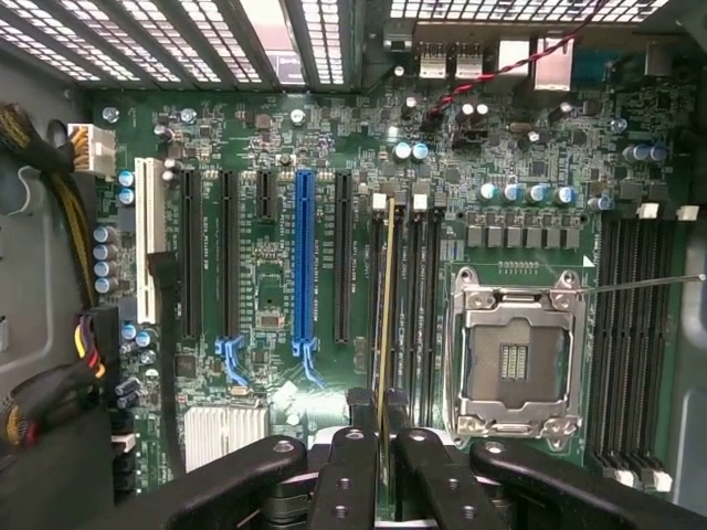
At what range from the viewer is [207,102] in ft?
0.760

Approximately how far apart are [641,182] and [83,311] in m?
0.302

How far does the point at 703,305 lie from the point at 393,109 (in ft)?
0.642

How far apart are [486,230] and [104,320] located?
20.8 cm

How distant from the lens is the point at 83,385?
0.189 m

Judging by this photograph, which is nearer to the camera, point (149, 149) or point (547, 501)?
point (547, 501)

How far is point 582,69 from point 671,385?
181mm

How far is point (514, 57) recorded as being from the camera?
0.662ft

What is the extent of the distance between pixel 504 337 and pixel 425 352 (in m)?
0.044

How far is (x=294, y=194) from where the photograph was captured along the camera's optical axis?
0.235 meters

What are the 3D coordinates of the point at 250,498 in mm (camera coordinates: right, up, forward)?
(-22, -48, 91)

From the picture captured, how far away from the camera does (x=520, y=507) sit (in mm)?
96

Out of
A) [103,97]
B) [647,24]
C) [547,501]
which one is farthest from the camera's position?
[103,97]

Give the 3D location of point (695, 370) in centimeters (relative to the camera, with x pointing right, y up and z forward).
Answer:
(18.3, -5.3, 23.0)

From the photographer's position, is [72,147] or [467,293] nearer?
[72,147]

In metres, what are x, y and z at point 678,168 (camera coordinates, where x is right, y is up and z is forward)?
(0.177, 0.055, 0.233)

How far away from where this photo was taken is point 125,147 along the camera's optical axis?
233 millimetres

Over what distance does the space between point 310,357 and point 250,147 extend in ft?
0.382

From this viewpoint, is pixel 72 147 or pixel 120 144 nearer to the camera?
pixel 72 147

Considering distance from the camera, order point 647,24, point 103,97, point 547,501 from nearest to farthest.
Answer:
point 547,501 < point 647,24 < point 103,97

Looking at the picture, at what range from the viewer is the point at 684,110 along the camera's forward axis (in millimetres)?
231

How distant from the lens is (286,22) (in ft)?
0.504

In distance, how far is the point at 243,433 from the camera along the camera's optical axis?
238 mm
